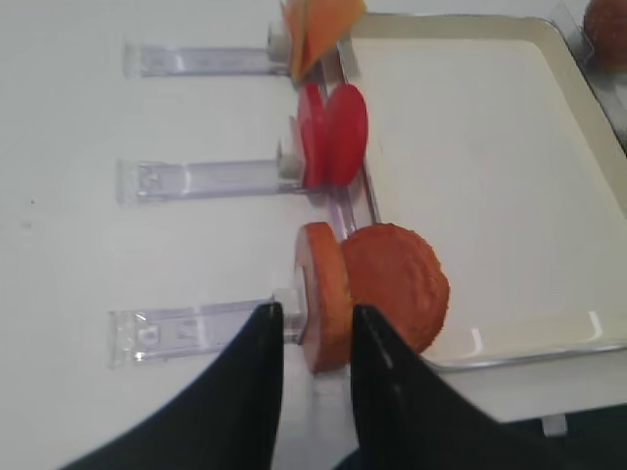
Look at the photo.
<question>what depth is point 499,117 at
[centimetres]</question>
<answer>approximately 47.9 centimetres</answer>
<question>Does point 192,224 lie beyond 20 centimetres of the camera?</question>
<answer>yes</answer>
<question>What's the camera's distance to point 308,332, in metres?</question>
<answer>approximately 0.300 metres</answer>
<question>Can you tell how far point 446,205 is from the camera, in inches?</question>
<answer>approximately 16.6 inches</answer>
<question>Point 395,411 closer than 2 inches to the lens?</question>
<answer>no</answer>
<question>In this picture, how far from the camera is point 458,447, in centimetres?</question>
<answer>approximately 6.2 centimetres</answer>
